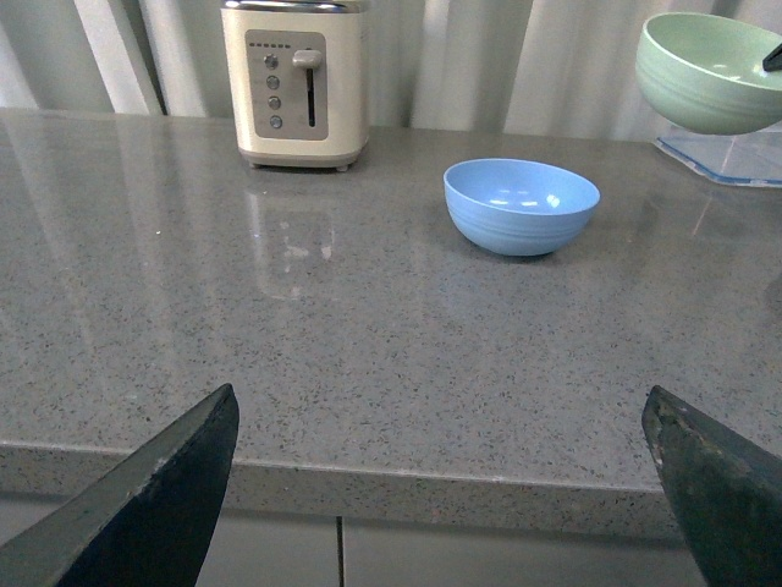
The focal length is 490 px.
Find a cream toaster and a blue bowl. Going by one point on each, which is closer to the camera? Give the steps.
Cream toaster: pixel (297, 54), depth ≈ 49.4 cm
Blue bowl: pixel (508, 223), depth ≈ 37.4 cm
Comparison: 37.4 < 49.4
Answer: blue bowl
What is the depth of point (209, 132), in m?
0.72
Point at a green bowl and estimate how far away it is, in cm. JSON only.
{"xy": [701, 76], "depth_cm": 38.8}
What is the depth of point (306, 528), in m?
0.26
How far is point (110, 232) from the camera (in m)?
0.44
